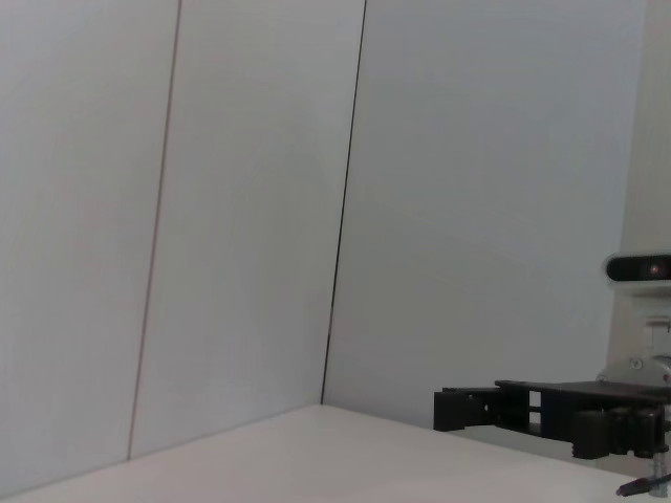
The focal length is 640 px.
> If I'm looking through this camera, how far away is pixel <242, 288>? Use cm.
around 75cm
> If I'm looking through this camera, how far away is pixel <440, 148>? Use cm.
around 91cm
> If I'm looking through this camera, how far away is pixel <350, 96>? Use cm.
around 94cm
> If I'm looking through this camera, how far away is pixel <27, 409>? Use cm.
around 51cm
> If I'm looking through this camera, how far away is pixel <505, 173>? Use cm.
around 88cm
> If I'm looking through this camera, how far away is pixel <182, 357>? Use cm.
around 67cm
